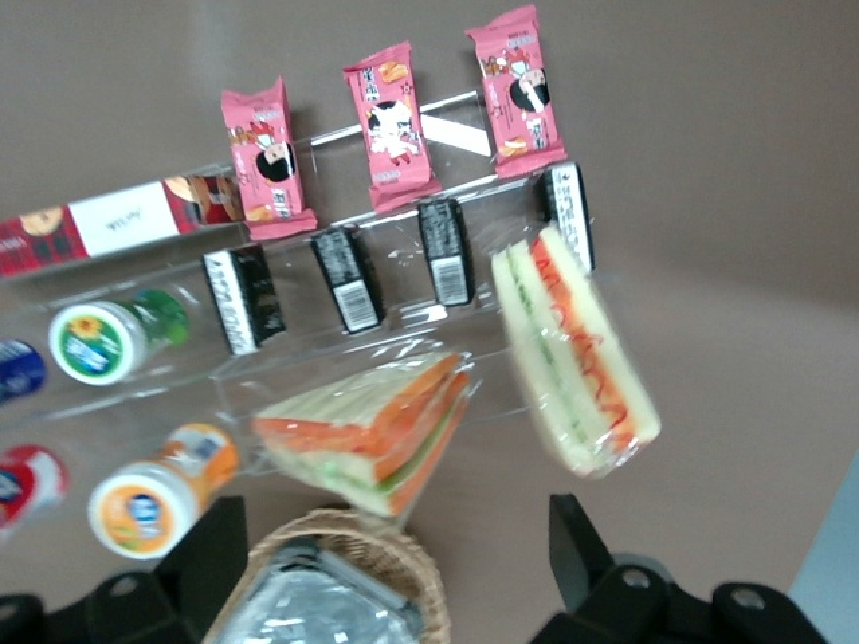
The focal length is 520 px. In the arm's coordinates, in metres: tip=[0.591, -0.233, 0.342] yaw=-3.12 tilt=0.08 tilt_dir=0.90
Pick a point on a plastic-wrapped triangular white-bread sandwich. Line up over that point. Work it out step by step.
Plastic-wrapped triangular white-bread sandwich: pixel (592, 408)
Spot straight below the gripper: (435, 350)
Offset right in the picture ≈ 0.084 m
Offset up in the picture ≈ -0.013 m
Picture right, in the arm's axes = (cos(yaw), sin(yaw)) = (cos(-3.12), sin(-3.12)) = (-1.000, -0.022)
Picture up, in the arm's axes = (-sin(yaw), cos(yaw)) = (0.022, -1.000)
Move = offset right × picture right + offset up × picture up = 0.084 × (-1.000, -0.022) + (-0.013) × (0.022, -1.000) = (-0.084, 0.011) m
Target = tip + move = (0.591, -0.233) + (-0.084, 0.011) = (0.507, -0.222) m
Distance to move = √((-0.084)² + 0.011²) = 0.085 m
Already lined up (within 0.02 m)? 0.085 ≥ 0.02, so no
